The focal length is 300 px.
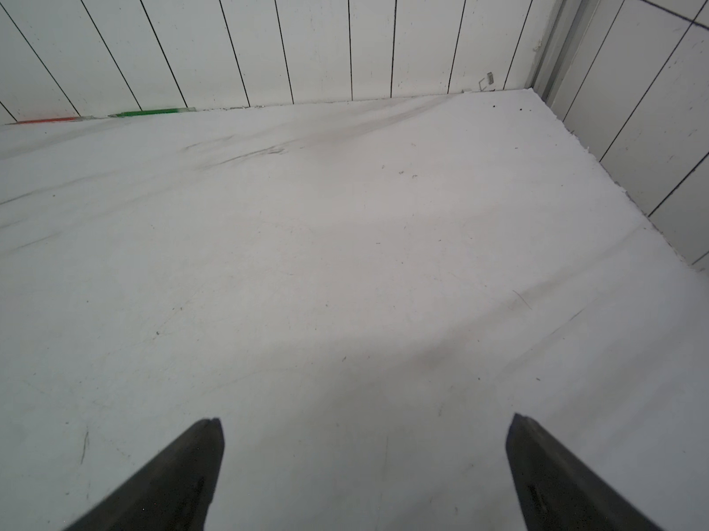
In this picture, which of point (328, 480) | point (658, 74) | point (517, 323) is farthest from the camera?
point (658, 74)

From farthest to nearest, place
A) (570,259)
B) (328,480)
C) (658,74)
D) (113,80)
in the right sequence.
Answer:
(113,80)
(658,74)
(570,259)
(328,480)

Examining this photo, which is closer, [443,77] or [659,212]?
[659,212]

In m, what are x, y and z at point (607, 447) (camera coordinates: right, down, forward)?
(0.125, 0.084, 0.143)

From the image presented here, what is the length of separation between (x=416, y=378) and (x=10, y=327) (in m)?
0.258

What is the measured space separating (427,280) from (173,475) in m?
0.166

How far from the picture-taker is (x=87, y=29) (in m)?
0.320

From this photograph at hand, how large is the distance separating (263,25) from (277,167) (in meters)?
0.163

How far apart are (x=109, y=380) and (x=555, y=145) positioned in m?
0.409

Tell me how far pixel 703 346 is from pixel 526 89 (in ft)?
1.075

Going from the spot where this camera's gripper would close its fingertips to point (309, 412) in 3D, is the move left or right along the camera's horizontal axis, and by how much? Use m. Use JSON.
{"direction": "left", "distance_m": 0.027}

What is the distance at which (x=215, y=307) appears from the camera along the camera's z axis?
0.654 feet

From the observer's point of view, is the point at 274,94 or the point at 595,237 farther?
the point at 274,94

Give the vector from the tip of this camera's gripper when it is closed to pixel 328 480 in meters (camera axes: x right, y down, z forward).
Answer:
(-0.016, 0.044, 0.046)

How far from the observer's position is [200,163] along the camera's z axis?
0.970 feet

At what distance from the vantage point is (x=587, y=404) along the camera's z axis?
0.155 metres

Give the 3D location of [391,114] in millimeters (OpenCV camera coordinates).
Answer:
(43, -162, 341)

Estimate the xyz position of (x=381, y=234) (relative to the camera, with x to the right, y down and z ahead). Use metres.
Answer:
(0.021, -0.022, 0.231)

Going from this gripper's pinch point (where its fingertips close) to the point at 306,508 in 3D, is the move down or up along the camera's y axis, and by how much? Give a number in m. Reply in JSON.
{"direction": "down", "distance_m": 0.052}

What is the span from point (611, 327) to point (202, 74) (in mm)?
456

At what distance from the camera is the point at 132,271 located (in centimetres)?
22.0

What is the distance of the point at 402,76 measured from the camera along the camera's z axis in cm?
37.4

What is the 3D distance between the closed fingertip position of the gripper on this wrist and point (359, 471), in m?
0.063

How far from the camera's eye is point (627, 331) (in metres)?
0.177

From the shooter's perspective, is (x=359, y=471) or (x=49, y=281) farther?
(x=49, y=281)

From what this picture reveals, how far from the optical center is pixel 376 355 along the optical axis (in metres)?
0.175

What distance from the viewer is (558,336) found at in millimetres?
177
